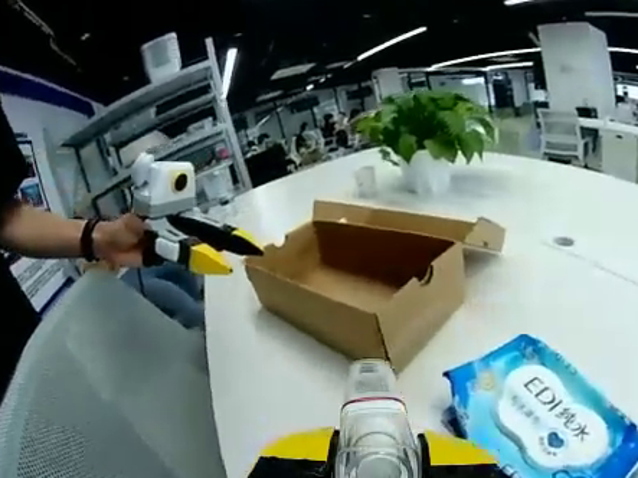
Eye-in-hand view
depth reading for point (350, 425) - 9.7 centimetres.
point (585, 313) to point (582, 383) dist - 15.0 centimetres.
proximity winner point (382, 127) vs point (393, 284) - Point (393, 284).
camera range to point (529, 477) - 11.7 centimetres.
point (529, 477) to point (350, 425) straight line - 15.2 centimetres.
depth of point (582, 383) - 15.8 centimetres.
